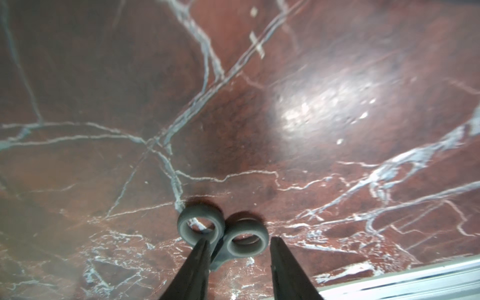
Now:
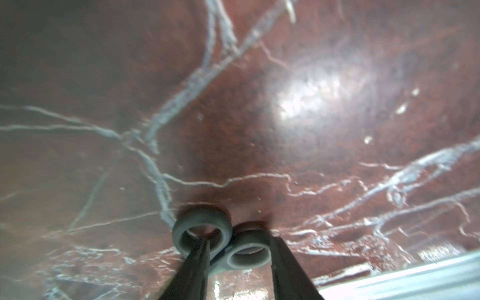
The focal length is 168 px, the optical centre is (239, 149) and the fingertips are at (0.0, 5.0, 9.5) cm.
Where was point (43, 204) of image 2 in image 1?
[90, 194]
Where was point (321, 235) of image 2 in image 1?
[314, 229]
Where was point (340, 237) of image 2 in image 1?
[333, 231]
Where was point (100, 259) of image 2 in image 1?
[128, 243]
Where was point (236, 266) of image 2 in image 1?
[238, 254]
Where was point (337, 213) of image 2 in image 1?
[326, 207]
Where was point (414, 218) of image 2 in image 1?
[404, 215]
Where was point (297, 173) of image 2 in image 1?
[283, 170]
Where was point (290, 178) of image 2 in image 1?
[278, 175]
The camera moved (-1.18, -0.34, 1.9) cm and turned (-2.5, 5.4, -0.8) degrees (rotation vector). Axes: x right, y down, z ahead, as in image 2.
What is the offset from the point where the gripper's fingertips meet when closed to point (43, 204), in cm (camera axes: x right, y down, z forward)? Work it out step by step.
In image 1: (90, 194)
Lens distortion: small
With the camera's turn undone = (90, 194) rotated by (2.5, -5.4, 0.8) degrees = (60, 188)
Parallax in x = 60 - 43 = 17 px
Pixels from centre = 60 - 239 = -179 px
Depth = (focal length * move right - pixels from centre * move ahead) / parallax = (168 * (-1.18) - (-179) * 1.9) / 17 = (-198.24 - (-340.1)) / 17 = 141.86 / 17 = 8.3 cm
Right of the camera = (x - centre x) * depth / focal length = (43 - 239) * 8.3 / 168 = -9.7 cm
Down from the camera = (y - centre y) * depth / focal length = (204 - 149) * 8.3 / 168 = 2.7 cm
From the fingertips = (right, down, depth) - fingertips = (-9.7, 2.7, 8.3) - (0.0, 5.0, 9.5) = (-9.7, -2.3, -1.2) cm
Between the fingers? no
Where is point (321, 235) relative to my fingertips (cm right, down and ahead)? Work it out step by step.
In image 1: (314, 229)
Lens distortion: small
With the camera's turn undone = (314, 229) rotated by (2.5, -5.4, 0.8) degrees = (294, 218)
Parallax in x = 294 - 321 = -27 px
Pixels from centre = 294 - 239 = 55 px
Depth = (focal length * move right - pixels from centre * move ahead) / parallax = (168 * (-1.18) - 55 * 1.9) / (-27) = (-198.24 - 104.5) / (-27) = -302.74 / (-27) = 11.2 cm
Right of the camera ~ 5.5 cm
Down from the camera ~ 5.4 cm
From the fingertips = (right, down, depth) - fingertips = (5.5, 5.4, 11.2) - (0.0, 5.0, 9.5) = (5.5, 0.4, 1.7) cm
Between the fingers? no
